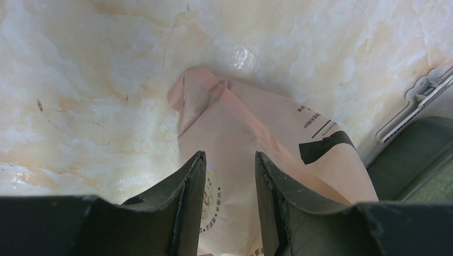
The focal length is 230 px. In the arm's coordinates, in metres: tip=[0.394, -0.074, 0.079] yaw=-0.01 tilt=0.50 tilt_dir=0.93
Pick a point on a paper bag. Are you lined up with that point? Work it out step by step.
Paper bag: at (240, 120)
Spot straight below the gripper: (220, 141)
Error right in the image ≈ 0.015 m
Error up in the image ≈ 0.013 m
Image right, in the arm's axes = (cos(yaw), sin(yaw)) = (cos(-0.01), sin(-0.01)) = (1.000, -0.010)
Image up, in the arm's axes = (-sin(yaw), cos(yaw)) = (0.010, 1.000)
Move = error right · image right + error up · image up = 0.015 · (1.000, -0.010) + 0.013 · (0.010, 1.000) = (0.015, 0.013) m
Goal = tip + move = (0.394, -0.074) + (0.015, 0.013) = (0.409, -0.061) m
Length of the move = √(0.015² + 0.013²) = 0.01985 m
Lined up (within 0.02 m)? 0.01985 < 0.02, so yes
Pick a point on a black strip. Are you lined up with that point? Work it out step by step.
Black strip: at (313, 149)
Spot straight below the gripper: (220, 141)
Error right in the image ≈ 0.062 m
Error up in the image ≈ -0.004 m
Image right, in the arm's axes = (cos(yaw), sin(yaw)) = (cos(-0.01), sin(-0.01)) = (1.000, -0.010)
Image up, in the arm's axes = (-sin(yaw), cos(yaw)) = (0.010, 1.000)
Move = error right · image right + error up · image up = 0.062 · (1.000, -0.010) + (-0.004) · (0.010, 1.000) = (0.062, -0.005) m
Goal = tip + move = (0.394, -0.074) + (0.062, -0.005) = (0.456, -0.079) m
Length of the move = √(0.062² + (-0.005)²) = 0.062 m
Lined up (within 0.02 m)? 0.062 ≥ 0.02, so no
